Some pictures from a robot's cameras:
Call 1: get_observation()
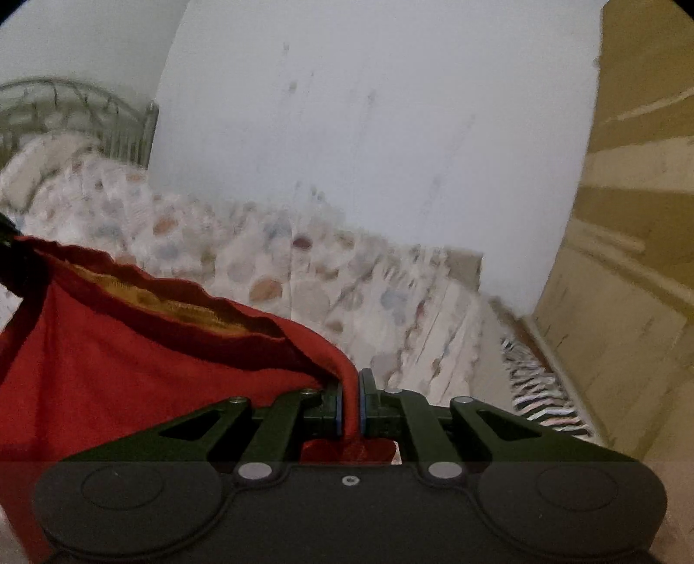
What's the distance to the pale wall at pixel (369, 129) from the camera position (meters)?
Roughly 1.28 meters.
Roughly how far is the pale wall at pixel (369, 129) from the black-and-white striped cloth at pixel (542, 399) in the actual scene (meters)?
My estimate is 1.24 meters.
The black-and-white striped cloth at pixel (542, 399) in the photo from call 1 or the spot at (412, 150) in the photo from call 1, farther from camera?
The spot at (412, 150) in the photo from call 1 is further away.
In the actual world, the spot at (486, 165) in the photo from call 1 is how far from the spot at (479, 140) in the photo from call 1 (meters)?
It comes to 0.11 meters.
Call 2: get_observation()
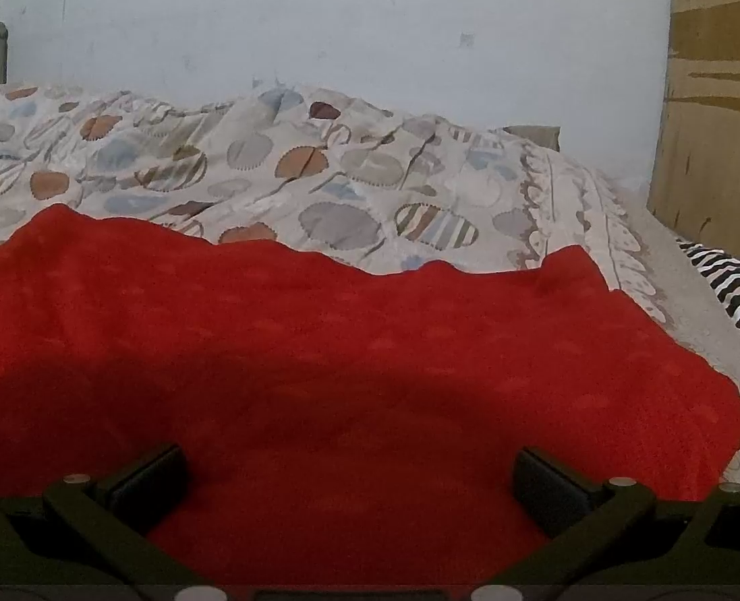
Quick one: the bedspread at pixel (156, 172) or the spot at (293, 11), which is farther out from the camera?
I'd go with the spot at (293, 11).
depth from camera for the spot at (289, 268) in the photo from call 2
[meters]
Looks like 0.29 meters.
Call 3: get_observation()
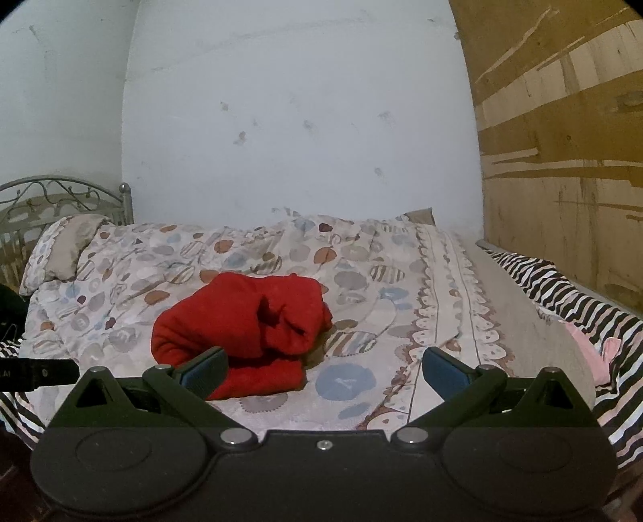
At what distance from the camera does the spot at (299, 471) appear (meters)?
About 0.05 meters.
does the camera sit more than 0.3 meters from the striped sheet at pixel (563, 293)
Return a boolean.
true
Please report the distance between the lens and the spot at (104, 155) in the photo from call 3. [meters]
Maybe 1.51 meters.
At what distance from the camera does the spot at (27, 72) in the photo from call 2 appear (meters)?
Its depth is about 1.43 meters.
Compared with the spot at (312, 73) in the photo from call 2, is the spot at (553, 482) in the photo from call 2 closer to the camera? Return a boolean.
true
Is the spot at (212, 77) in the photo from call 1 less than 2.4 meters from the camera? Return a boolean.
true
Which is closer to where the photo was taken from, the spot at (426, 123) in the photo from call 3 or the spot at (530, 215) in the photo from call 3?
The spot at (530, 215) in the photo from call 3 is closer to the camera.
